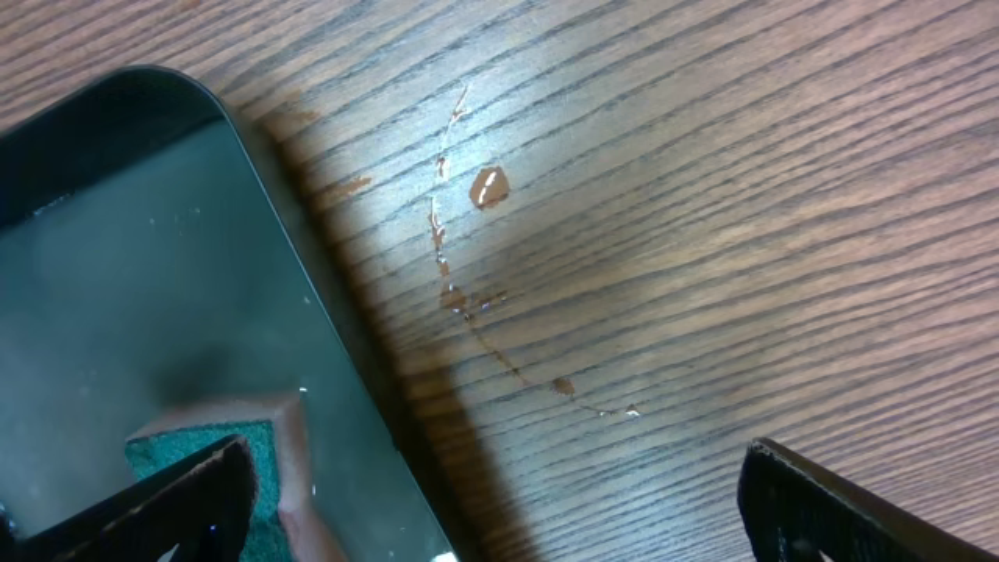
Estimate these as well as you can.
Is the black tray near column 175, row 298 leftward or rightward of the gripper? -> For the black tray near column 175, row 298, it's left.
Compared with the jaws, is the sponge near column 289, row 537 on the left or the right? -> My answer: left.
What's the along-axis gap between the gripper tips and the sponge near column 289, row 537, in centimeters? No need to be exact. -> 6 centimeters or so.
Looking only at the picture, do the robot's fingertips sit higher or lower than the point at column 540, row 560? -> The robot's fingertips are higher in the picture.
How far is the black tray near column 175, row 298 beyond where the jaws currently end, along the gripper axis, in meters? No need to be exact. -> Around 0.09 meters forward.
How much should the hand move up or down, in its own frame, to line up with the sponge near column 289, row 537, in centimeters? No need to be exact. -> It's 10 centimeters down in the gripper's frame.
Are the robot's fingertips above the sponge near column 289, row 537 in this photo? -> Yes.
